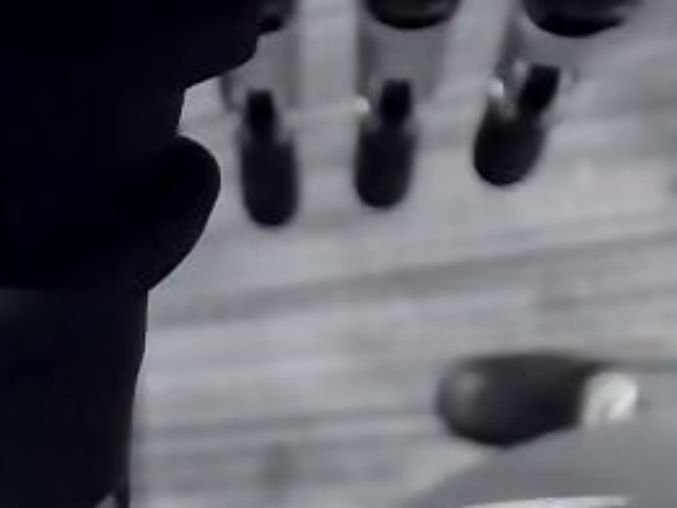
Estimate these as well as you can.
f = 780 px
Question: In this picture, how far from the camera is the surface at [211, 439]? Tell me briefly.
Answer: It's about 605 mm away.

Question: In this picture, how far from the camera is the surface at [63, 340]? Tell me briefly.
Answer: It's about 61 mm away.

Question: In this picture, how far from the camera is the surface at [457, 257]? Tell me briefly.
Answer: It's about 567 mm away.

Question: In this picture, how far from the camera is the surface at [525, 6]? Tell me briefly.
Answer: It's about 127 mm away.

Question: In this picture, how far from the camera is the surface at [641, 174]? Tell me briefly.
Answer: It's about 536 mm away.

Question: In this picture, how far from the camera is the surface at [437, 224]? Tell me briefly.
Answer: It's about 575 mm away.

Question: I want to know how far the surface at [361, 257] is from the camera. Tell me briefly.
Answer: The depth is 589 mm.

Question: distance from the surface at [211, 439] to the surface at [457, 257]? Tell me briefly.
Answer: approx 236 mm

